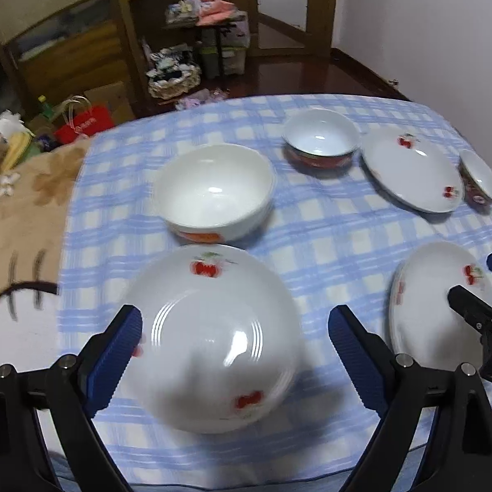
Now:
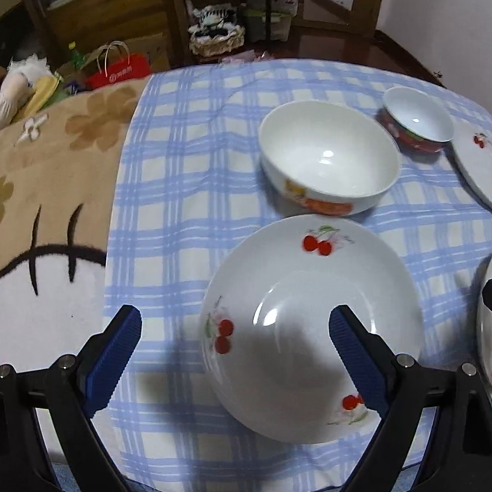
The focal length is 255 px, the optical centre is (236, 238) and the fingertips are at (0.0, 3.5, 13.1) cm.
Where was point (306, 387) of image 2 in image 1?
[200, 388]
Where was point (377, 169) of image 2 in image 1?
[259, 195]
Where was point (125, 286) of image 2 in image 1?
[72, 310]
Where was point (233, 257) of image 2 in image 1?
[136, 284]
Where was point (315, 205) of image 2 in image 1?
[194, 237]
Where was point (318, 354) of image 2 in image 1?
[209, 360]
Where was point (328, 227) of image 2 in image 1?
[211, 253]
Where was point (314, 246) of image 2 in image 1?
[201, 269]
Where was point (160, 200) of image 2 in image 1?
[95, 243]
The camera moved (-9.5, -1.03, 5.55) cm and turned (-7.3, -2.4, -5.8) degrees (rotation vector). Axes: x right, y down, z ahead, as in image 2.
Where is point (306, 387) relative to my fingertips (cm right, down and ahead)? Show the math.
Same point in image 1: (200, 388)
Lens distortion: too large to triangulate
Depth ≈ 17.9 cm
Right of the camera ≈ 5.8 cm
Down from the camera ≈ 12.3 cm
Offset = (right, down, depth) − fingertips = (5.8, 12.3, 17.9) − (0.0, 3.5, 13.1) = (5.8, 8.8, 4.8) cm
If I closed now, would that point be between the fingertips? no
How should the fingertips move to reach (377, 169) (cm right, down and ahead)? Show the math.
Same point in image 1: (259, 195)
Lens distortion: too large to triangulate
Depth ≈ 22.2 cm
Right of the camera ≈ 14.3 cm
Down from the camera ≈ -6.9 cm
Offset = (right, down, depth) − fingertips = (14.3, -6.9, 22.2) − (0.0, 3.5, 13.1) = (14.3, -10.4, 9.1) cm
If I closed now, would that point be between the fingertips? no
